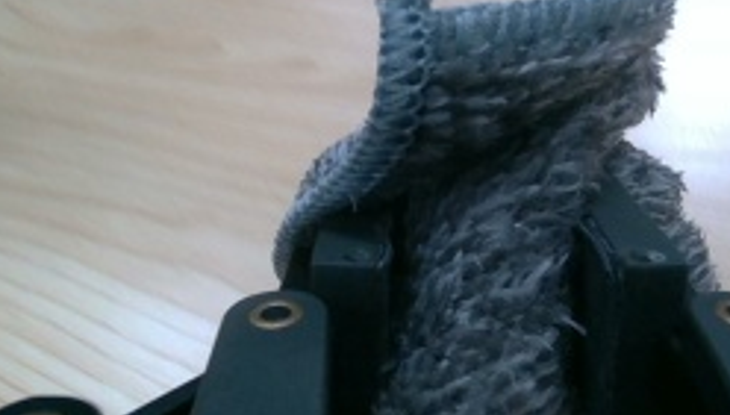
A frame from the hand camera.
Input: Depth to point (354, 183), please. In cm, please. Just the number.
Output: 8.3
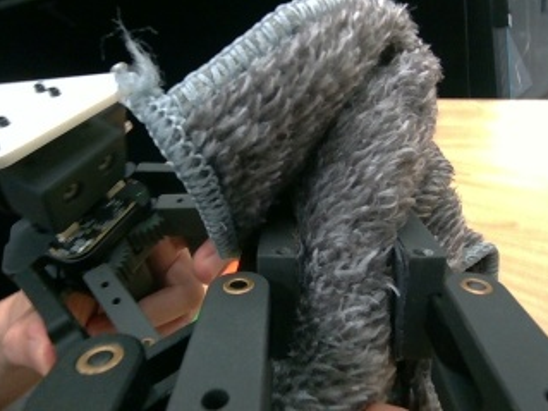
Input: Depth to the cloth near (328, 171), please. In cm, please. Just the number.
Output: 8.2
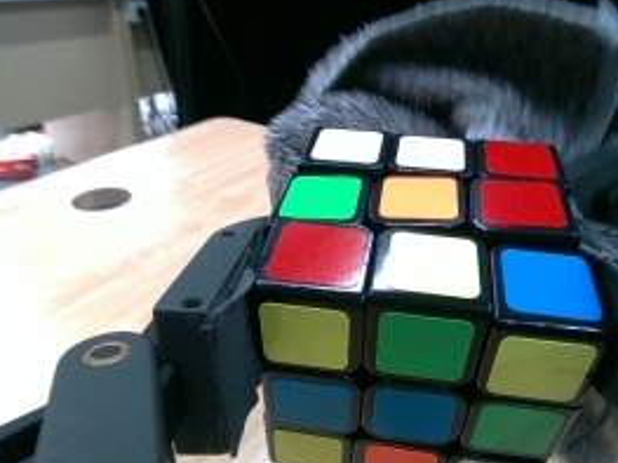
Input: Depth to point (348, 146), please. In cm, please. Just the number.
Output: 10.9
